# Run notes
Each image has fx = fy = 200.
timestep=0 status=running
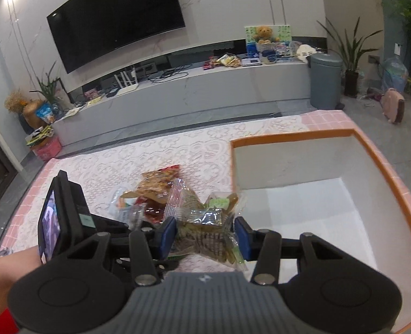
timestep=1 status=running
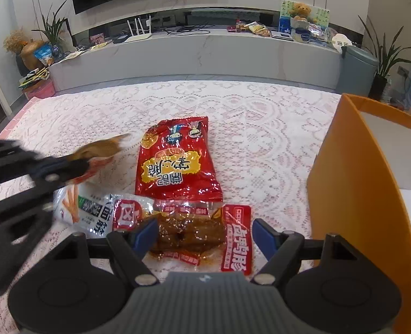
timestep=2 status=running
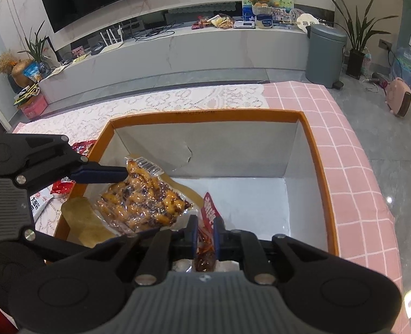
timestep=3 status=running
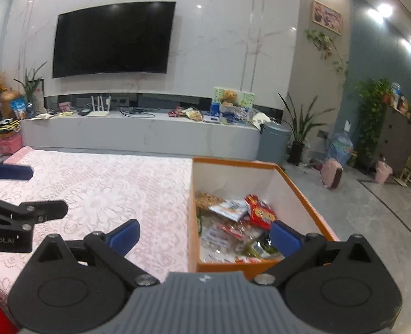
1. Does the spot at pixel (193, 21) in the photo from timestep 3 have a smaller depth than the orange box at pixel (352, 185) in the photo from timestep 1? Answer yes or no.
No.
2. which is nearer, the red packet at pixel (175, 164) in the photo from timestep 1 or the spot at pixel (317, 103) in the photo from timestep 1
The red packet at pixel (175, 164) in the photo from timestep 1.
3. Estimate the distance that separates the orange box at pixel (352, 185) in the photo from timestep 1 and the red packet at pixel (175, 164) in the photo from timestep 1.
About 16.1 cm.
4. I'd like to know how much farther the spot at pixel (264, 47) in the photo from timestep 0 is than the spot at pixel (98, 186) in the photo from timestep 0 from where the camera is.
About 82.9 cm.
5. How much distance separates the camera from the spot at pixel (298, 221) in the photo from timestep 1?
About 18.2 cm.
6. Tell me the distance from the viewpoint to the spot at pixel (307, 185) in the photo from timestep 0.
About 34.5 cm.
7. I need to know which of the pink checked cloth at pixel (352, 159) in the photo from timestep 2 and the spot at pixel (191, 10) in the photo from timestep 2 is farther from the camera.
The spot at pixel (191, 10) in the photo from timestep 2.
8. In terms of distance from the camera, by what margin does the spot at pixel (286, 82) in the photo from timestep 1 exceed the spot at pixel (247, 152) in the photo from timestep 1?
About 101.5 cm.
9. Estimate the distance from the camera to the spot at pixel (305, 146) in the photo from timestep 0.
About 29.5 cm.
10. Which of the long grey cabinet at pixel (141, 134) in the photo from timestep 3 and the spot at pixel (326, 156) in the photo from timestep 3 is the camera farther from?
The spot at pixel (326, 156) in the photo from timestep 3.
